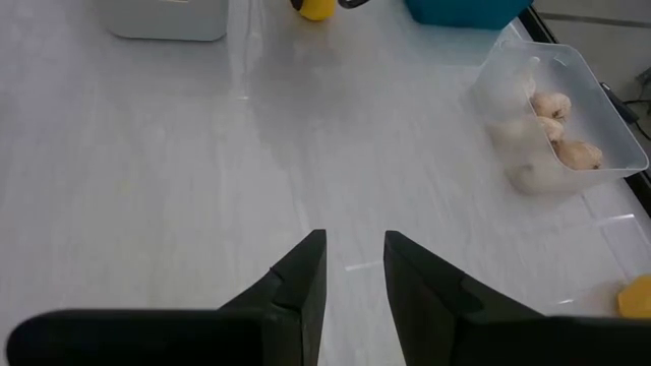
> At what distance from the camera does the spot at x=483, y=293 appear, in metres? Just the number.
0.065
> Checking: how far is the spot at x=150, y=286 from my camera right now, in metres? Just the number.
0.253
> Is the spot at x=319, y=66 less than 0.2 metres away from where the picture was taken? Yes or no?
No.
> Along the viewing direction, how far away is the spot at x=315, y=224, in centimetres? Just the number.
30.9
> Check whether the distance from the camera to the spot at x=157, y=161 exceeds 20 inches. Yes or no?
No.
